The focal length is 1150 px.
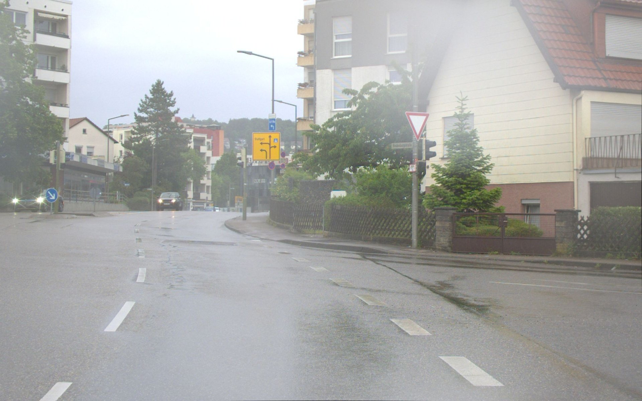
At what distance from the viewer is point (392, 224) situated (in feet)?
103

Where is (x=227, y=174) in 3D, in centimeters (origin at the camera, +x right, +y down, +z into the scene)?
(-481, -117, 6045)

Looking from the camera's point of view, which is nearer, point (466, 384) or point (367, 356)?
point (466, 384)

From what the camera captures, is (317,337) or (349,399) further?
(317,337)

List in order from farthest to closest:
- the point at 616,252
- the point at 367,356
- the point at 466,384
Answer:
1. the point at 616,252
2. the point at 367,356
3. the point at 466,384

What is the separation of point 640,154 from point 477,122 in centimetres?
554

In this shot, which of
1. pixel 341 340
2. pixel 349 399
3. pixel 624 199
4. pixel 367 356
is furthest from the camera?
pixel 624 199

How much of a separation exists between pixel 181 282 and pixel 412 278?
4255mm

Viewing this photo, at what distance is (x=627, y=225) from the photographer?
25932 mm

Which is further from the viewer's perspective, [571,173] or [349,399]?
[571,173]

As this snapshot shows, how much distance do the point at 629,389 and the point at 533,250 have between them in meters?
18.5

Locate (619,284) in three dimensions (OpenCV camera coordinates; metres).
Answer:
(5.05, 1.47, 19.22)

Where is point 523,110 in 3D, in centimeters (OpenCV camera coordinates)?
(587, -244, 3283)

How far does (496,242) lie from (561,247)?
5.88ft

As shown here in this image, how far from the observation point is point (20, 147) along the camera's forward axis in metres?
72.2

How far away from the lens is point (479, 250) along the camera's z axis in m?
28.5

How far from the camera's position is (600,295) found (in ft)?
55.6

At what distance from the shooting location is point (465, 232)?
95.3 ft

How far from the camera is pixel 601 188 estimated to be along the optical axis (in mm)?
30189

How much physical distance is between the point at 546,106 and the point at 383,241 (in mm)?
5953

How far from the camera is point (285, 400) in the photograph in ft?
27.4

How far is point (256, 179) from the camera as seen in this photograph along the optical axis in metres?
49.3

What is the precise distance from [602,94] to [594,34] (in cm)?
216
